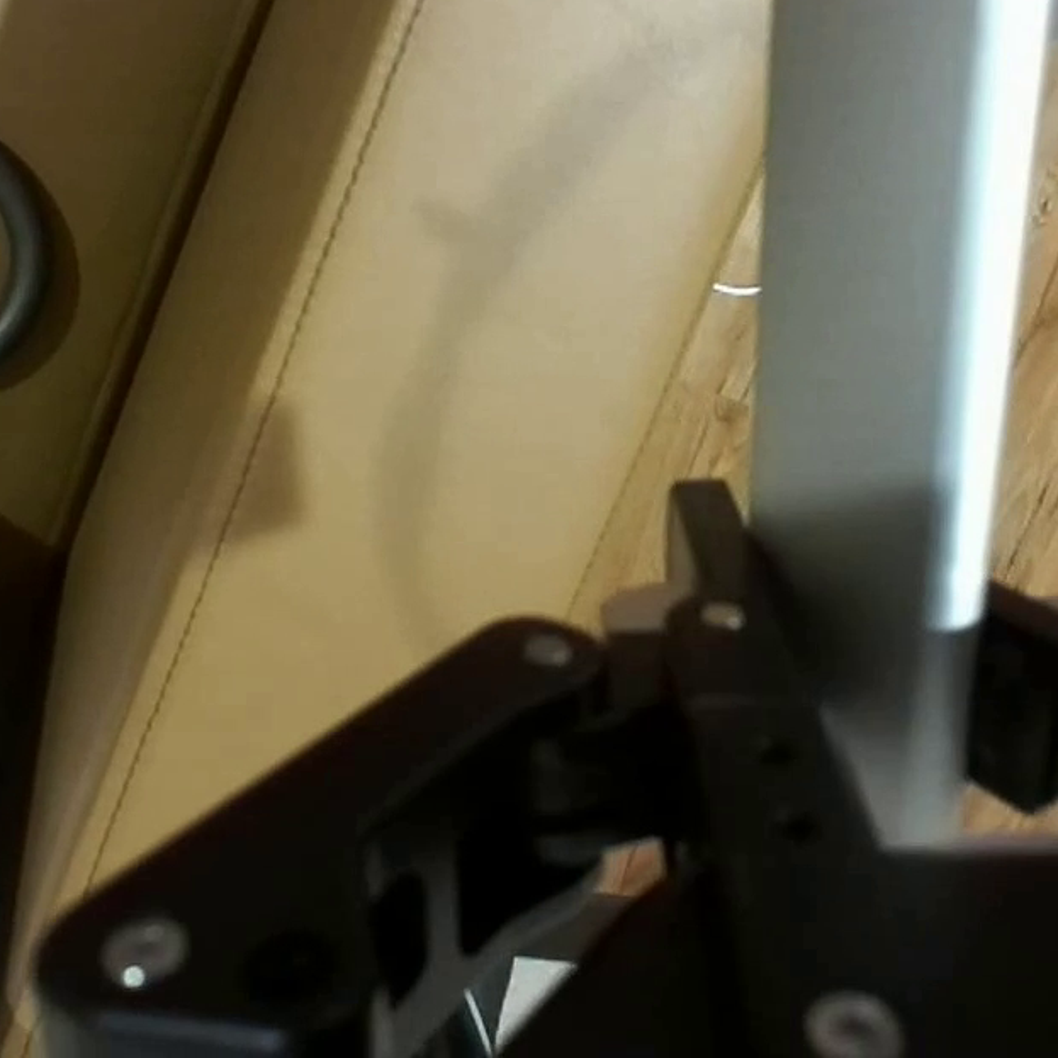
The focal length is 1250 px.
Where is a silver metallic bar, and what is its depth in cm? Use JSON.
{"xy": [904, 53], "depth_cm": 12.3}
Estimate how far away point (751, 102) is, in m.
0.303
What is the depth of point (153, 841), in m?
0.303
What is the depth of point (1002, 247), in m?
0.124
